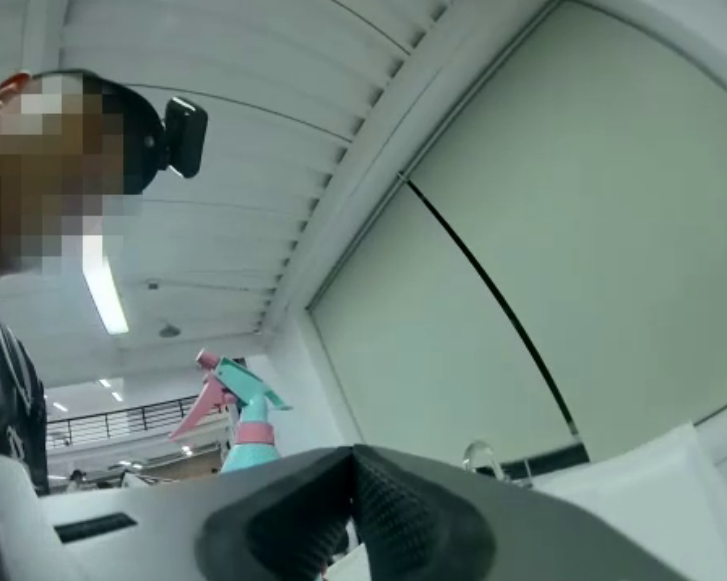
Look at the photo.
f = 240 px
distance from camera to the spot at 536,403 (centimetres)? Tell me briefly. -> The camera is 112 centimeters from the spot at 536,403.
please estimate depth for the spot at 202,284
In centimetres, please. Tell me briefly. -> Approximately 218 centimeters.
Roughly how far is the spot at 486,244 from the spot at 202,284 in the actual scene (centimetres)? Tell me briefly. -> Straight line: 247 centimeters.
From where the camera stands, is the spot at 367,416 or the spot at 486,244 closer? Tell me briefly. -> Closer: the spot at 486,244
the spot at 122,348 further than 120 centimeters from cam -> Yes.
